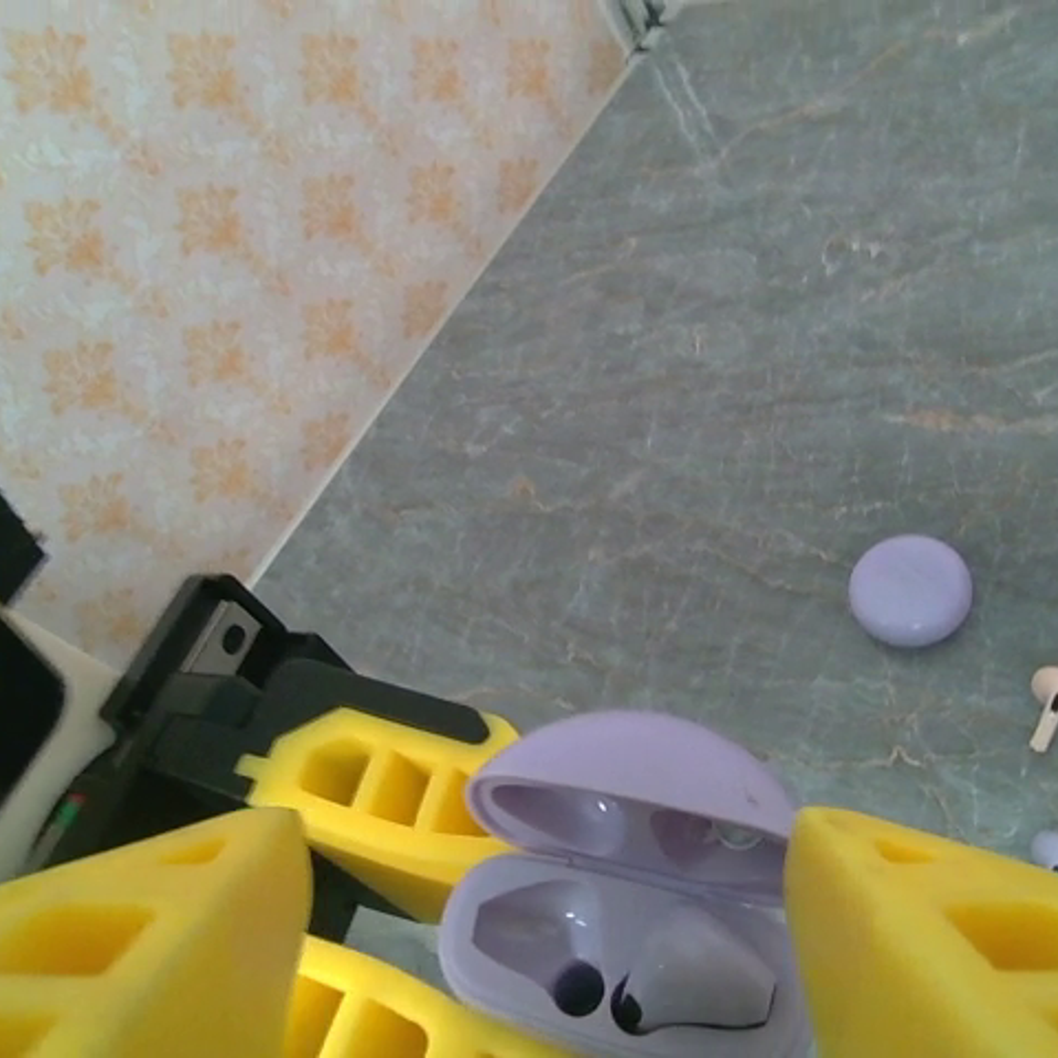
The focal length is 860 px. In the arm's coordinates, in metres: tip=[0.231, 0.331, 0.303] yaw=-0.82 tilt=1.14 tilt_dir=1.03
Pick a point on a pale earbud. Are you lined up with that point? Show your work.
Pale earbud: pixel (699, 975)
Spot straight below the gripper: (644, 885)
Gap right in the image ~ 0.006 m
Gap up in the image ~ -0.011 m
Image right, in the arm's axes = (cos(yaw), sin(yaw)) = (cos(-0.82), sin(-0.82)) = (0.682, -0.731)
Image up, in the arm's axes = (-sin(yaw), cos(yaw)) = (0.731, 0.682)
Move = gap right * image right + gap up * image up = 0.006 * (0.682, -0.731) + (-0.011) * (0.731, 0.682) = (-0.004, -0.012) m
Goal = tip + move = (0.231, 0.331) + (-0.004, -0.012) = (0.227, 0.319) m
Distance to move = sqrt((-0.004)**2 + (-0.012)**2) = 0.013 m
Lined up (within 0.02 m)? 0.013 < 0.02, so yes
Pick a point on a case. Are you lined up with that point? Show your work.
Case: pixel (651, 825)
Spot straight below the gripper: (644, 885)
Gap right in the image ~ 0.003 m
Gap up in the image ~ 0.006 m
Image right, in the arm's axes = (cos(yaw), sin(yaw)) = (cos(-0.82), sin(-0.82)) = (0.682, -0.731)
Image up, in the arm's axes = (-sin(yaw), cos(yaw)) = (0.731, 0.682)
Move = gap right * image right + gap up * image up = 0.003 * (0.682, -0.731) + 0.006 * (0.731, 0.682) = (0.006, 0.002) m
Goal = tip + move = (0.231, 0.331) + (0.006, 0.002) = (0.237, 0.333) m
Distance to move = sqrt(0.006**2 + 0.002**2) = 0.006 m
Lined up (within 0.02 m)? 0.006 < 0.02, so yes
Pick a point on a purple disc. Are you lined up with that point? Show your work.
Purple disc: pixel (911, 585)
Spot straight below the gripper: (644, 885)
Gap right in the image ~ 0.019 m
Gap up in the image ~ 0.159 m
Image right, in the arm's axes = (cos(yaw), sin(yaw)) = (cos(-0.82), sin(-0.82)) = (0.682, -0.731)
Image up, in the arm's axes = (-sin(yaw), cos(yaw)) = (0.731, 0.682)
Move = gap right * image right + gap up * image up = 0.019 * (0.682, -0.731) + 0.159 * (0.731, 0.682) = (0.129, 0.095) m
Goal = tip + move = (0.231, 0.331) + (0.129, 0.095) = (0.360, 0.426) m
Distance to move = sqrt(0.129**2 + 0.095**2) = 0.160 m
Lined up (within 0.02 m)? 0.160 >= 0.02, so no
